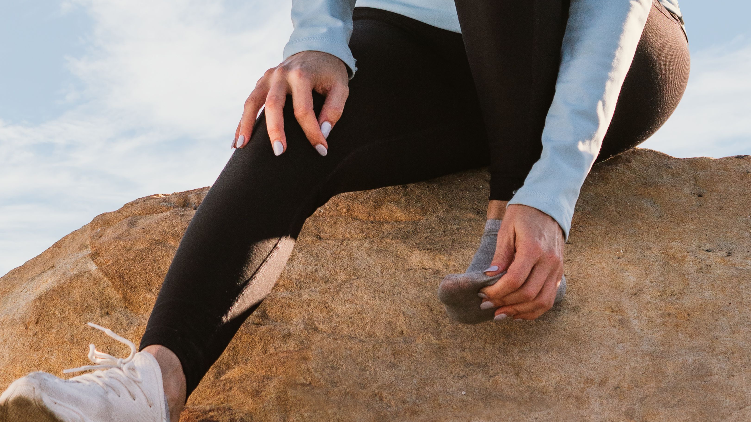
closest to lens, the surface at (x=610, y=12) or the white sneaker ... The white sneaker.
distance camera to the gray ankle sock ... 1.65 m.
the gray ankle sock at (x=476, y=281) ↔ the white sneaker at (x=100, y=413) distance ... 0.55 m.
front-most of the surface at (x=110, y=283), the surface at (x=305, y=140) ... The surface at (x=305, y=140).
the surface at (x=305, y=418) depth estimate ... 1.65 m.
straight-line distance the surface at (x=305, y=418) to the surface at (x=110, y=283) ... 0.58 m.
